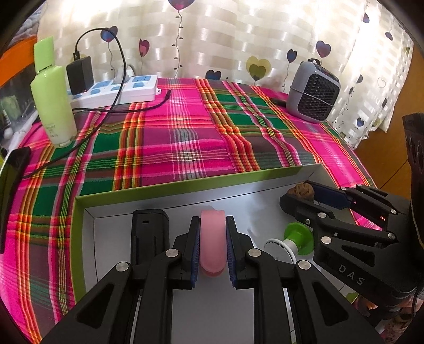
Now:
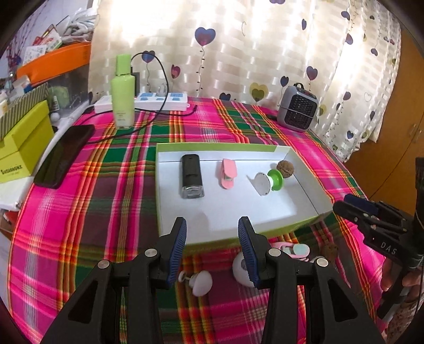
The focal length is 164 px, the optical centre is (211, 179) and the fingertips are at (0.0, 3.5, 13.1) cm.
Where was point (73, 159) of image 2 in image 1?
[9, 207]
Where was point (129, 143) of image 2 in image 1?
[62, 176]
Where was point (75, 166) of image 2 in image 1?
[11, 219]
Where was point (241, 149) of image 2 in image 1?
[236, 181]
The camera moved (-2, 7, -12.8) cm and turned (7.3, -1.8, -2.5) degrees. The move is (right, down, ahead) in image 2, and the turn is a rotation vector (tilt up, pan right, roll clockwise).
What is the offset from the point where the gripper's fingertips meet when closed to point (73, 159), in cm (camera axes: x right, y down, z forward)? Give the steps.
In image 1: (9, 207)
Lens distortion: too large to triangulate
Depth by eye ≈ 20.3 cm
Right of the camera ≈ -23.6 cm
Down from the camera ≈ -3.5 cm
Offset = (right, down, depth) − fingertips = (-23.6, -3.5, 20.3) − (0.0, 3.5, 13.1) = (-23.6, -7.0, 7.2) cm
If I closed now, would that point be between the fingertips? no
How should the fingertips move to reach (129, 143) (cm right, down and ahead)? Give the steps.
In image 1: (62, 176)
Lens distortion: too large to triangulate
Depth by eye ≈ 26.1 cm
Right of the camera ≈ -14.8 cm
Down from the camera ≈ -6.5 cm
Offset = (right, down, depth) − fingertips = (-14.8, -6.5, 26.1) − (0.0, 3.5, 13.1) = (-14.8, -10.0, 13.0) cm
If I closed now, would that point be between the fingertips? no
